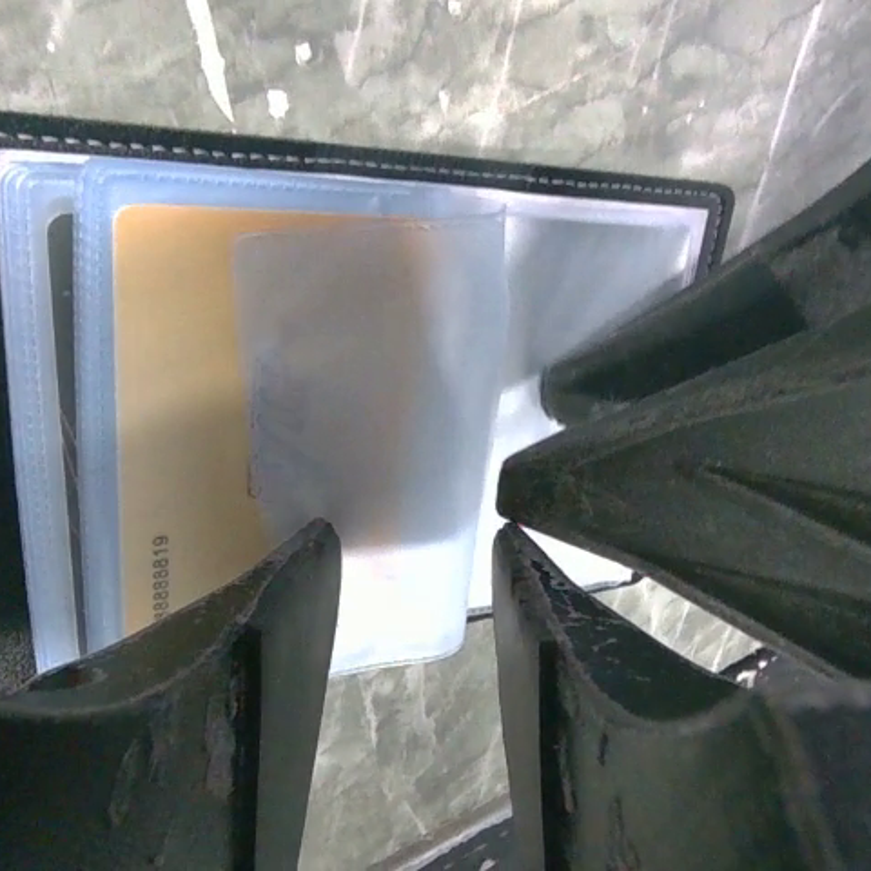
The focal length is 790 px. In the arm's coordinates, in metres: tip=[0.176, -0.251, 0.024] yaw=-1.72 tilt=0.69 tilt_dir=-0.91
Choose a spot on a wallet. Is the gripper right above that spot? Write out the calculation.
Wallet: pixel (244, 322)
Going straight down, the gripper lands at: (387, 510)
Offset right in the picture: about -0.025 m
Offset up in the picture: about 0.042 m
Picture right, in the arm's axes = (cos(yaw), sin(yaw)) = (cos(-1.72), sin(-1.72)) = (-0.149, -0.989)
Picture up, in the arm's axes = (-sin(yaw), cos(yaw)) = (0.989, -0.149)
Move = offset right * picture right + offset up * picture up = -0.025 * (-0.149, -0.989) + 0.042 * (0.989, -0.149) = (0.045, 0.018) m
Goal = tip + move = (0.176, -0.251) + (0.045, 0.018) = (0.221, -0.233) m
Distance to move = sqrt(0.045^2 + 0.018^2) = 0.048 m
Lined up (within 0.02 m)? 0.048 >= 0.02, so no
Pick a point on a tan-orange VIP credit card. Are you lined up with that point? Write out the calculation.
Tan-orange VIP credit card: pixel (191, 527)
Going straight down, the gripper lands at: (387, 510)
Offset right in the picture: about -0.037 m
Offset up in the picture: about 0.007 m, ignoring height (the point only appears below the landing spot because of the viewpoint)
Picture right, in the arm's axes = (cos(yaw), sin(yaw)) = (cos(-1.72), sin(-1.72)) = (-0.149, -0.989)
Picture up, in the arm's axes = (-sin(yaw), cos(yaw)) = (0.989, -0.149)
Move = offset right * picture right + offset up * picture up = -0.037 * (-0.149, -0.989) + 0.007 * (0.989, -0.149) = (0.012, 0.036) m
Goal = tip + move = (0.176, -0.251) + (0.012, 0.036) = (0.188, -0.215) m
Distance to move = sqrt(0.012^2 + 0.036^2) = 0.038 m
Lined up (within 0.02 m)? 0.038 >= 0.02, so no
